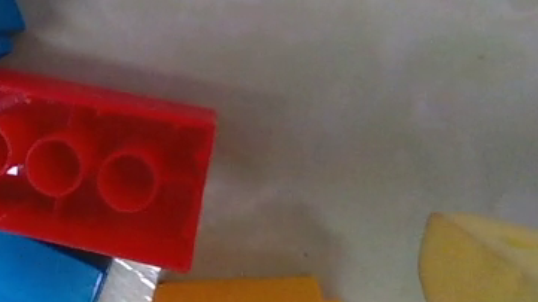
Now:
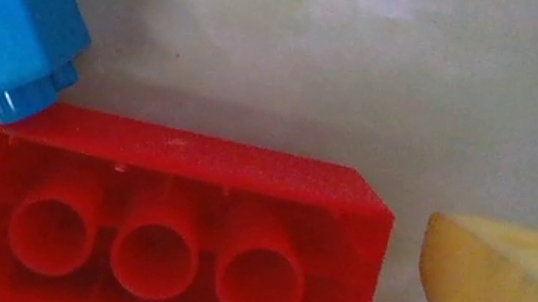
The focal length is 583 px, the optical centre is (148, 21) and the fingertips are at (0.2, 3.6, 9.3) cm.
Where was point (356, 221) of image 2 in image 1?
[191, 132]
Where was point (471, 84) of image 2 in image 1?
[303, 47]
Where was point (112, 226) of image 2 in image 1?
[26, 144]
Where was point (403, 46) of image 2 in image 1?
[249, 20]
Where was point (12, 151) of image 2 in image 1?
out of view
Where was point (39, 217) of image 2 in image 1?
out of view
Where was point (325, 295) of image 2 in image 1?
[175, 193]
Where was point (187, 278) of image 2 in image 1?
[77, 180]
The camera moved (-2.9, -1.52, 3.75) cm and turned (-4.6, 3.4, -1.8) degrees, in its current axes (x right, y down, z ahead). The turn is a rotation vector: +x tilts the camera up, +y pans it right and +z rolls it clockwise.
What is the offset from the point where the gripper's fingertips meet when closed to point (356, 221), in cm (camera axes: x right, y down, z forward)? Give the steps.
Match in image 1: (191, 132)
Lens distortion: small
With the camera's turn undone = (191, 132) rotated by (4.6, -3.4, 1.8) degrees = (153, 85)
Disparity in x = 153 - 356 = -203 px
Pixels from centre = 153 - 148 = 5 px
Depth = (focal length × move right - pixels from centre × move ahead) / disparity = (583 × (-2.9) - 5 × 3.75) / (-203) = (-1690.7 - 18.75) / (-203) = -1709.45 / (-203) = 8.4 cm
Right of the camera = (x - centre x) × depth / focal length = (356 - 148) × 8.4 / 583 = 3.0 cm
Down from the camera = (y - centre y) × depth / focal length = (221 - 21) × 8.4 / 583 = 2.9 cm
Offset = (right, down, depth) - fingertips = (3.0, 2.9, 8.4) - (0.2, 3.6, 9.3) = (2.8, -0.7, -0.9) cm
Between the fingers? maybe
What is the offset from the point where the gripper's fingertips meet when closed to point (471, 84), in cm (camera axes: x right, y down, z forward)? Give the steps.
Match in image 1: (303, 47)
Lens distortion: small
With the camera's turn undone = (303, 47) rotated by (4.6, -3.4, 1.8) degrees = (266, 4)
Disparity in x = 266 - 471 = -205 px
Pixels from centre = 266 - 148 = 118 px
Depth = (focal length × move right - pixels from centre × move ahead) / disparity = (583 × (-2.9) - 118 × 3.75) / (-205) = (-1690.7 - 442.5) / (-205) = -2133.2 / (-205) = 10.4 cm
Right of the camera = (x - centre x) × depth / focal length = (471 - 148) × 10.4 / 583 = 5.8 cm
Down from the camera = (y - centre y) × depth / focal length = (84 - 21) × 10.4 / 583 = 1.1 cm
Offset = (right, down, depth) - fingertips = (5.8, 1.1, 10.4) - (0.2, 3.6, 9.3) = (5.6, -2.5, 1.1) cm
Between the fingers? no
